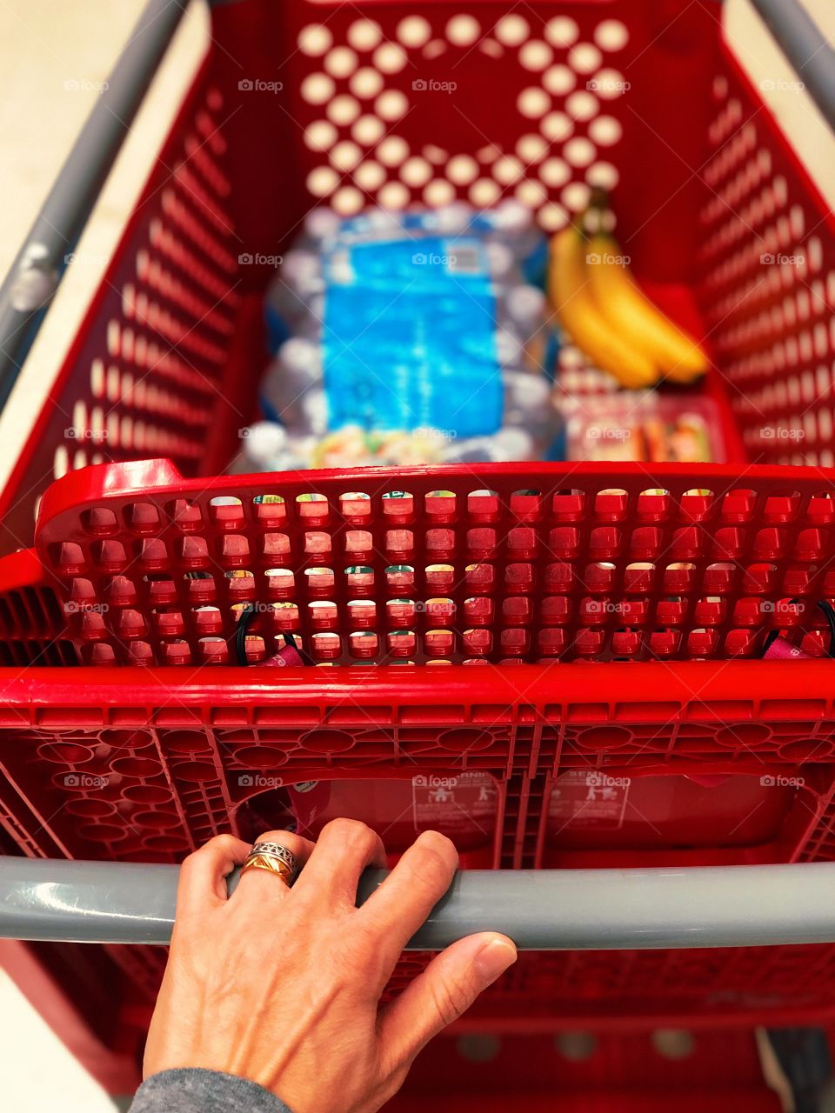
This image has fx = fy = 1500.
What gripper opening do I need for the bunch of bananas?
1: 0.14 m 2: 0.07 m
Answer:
2: 0.07 m
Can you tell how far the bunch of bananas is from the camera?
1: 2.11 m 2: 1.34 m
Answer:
2: 1.34 m
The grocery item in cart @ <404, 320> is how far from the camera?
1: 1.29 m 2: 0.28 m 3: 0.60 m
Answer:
1: 1.29 m
